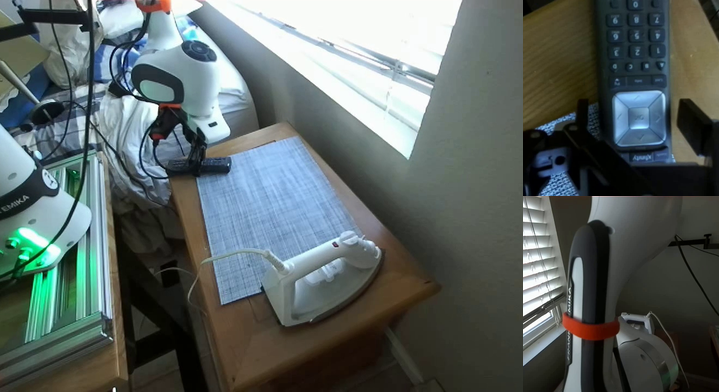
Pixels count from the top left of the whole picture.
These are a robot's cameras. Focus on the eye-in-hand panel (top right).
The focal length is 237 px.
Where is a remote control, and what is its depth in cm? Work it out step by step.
Position in the image: (637, 71)
Opposite edges: (598, 67), (669, 65)
Apparent size = sqrt((669 - 598)^2 + (67 - 65)^2) = 71 px
Physical size: about 4.6 cm
Distance from the camera = focal length * physical size / apparent size = 237 * 4.6 / 71 = 15.4 cm
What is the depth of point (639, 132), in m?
0.148
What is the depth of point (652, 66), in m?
0.148
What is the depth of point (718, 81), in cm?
18.2
